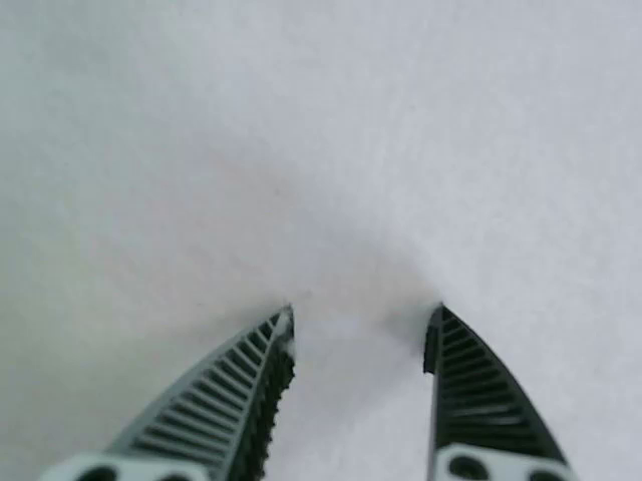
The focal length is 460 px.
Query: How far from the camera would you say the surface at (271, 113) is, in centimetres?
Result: around 12.5 cm
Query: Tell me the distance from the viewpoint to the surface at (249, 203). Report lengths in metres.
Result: around 0.133 m
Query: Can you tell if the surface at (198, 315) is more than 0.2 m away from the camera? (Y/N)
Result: N
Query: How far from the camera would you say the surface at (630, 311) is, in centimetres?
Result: around 14.0 cm
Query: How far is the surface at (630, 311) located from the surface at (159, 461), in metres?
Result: around 0.139 m
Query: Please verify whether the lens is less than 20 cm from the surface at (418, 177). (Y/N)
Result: Y
